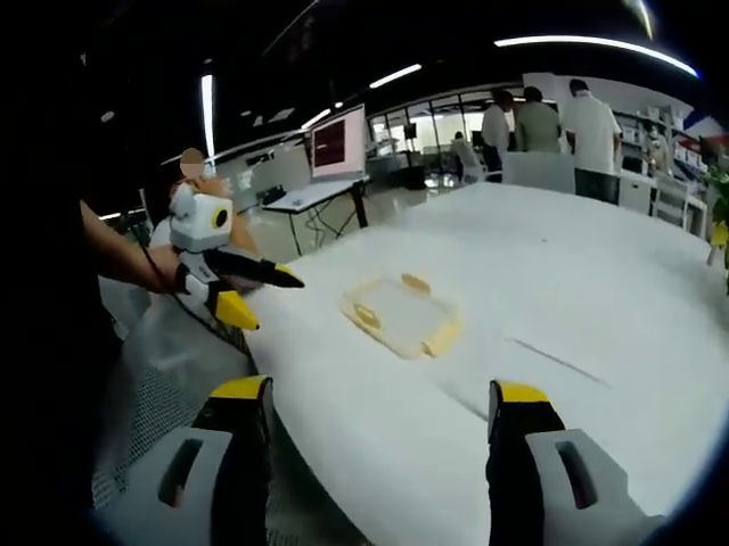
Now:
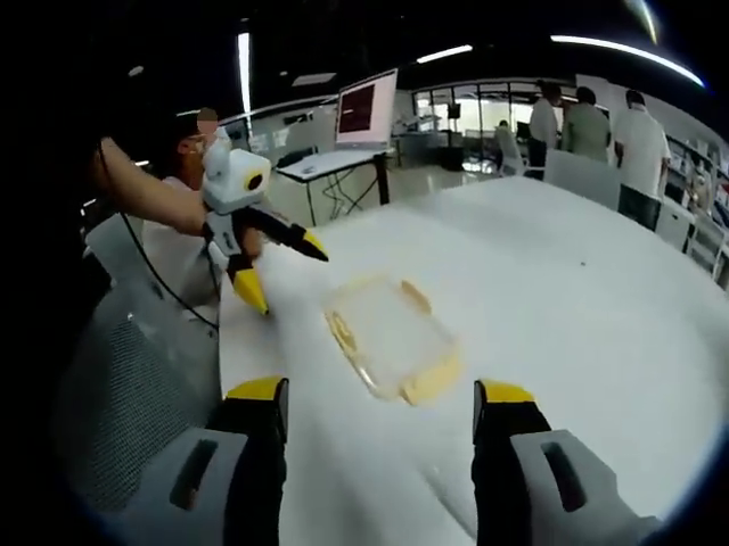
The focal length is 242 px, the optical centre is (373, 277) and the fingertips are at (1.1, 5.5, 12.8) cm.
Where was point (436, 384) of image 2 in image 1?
[448, 339]
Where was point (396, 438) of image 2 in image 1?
[429, 381]
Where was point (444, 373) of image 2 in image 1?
[452, 331]
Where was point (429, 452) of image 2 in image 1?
[457, 383]
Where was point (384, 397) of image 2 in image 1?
[410, 357]
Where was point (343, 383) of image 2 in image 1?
[373, 355]
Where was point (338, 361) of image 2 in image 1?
[365, 340]
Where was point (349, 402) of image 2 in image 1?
[383, 366]
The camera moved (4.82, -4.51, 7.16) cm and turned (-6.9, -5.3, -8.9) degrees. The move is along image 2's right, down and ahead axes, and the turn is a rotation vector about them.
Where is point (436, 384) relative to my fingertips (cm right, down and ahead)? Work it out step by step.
In image 1: (448, 339)
Lens distortion: too large to triangulate
Depth by eye ≈ 21.3 cm
Right of the camera ≈ 6.1 cm
Down from the camera ≈ 10.5 cm
Offset = (right, down, depth) - fingertips = (6.1, 10.5, 21.3) - (1.1, 5.5, 12.8) = (5.0, 5.0, 8.5) cm
If I closed now, would that point be between the fingertips? no
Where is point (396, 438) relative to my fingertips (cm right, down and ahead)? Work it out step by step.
In image 1: (429, 381)
Lens distortion: too large to triangulate
Depth by eye ≈ 17.5 cm
Right of the camera ≈ 2.1 cm
Down from the camera ≈ 14.0 cm
Offset = (right, down, depth) - fingertips = (2.1, 14.0, 17.5) - (1.1, 5.5, 12.8) = (1.0, 8.5, 4.7) cm
If I closed now, would that point be between the fingertips? no
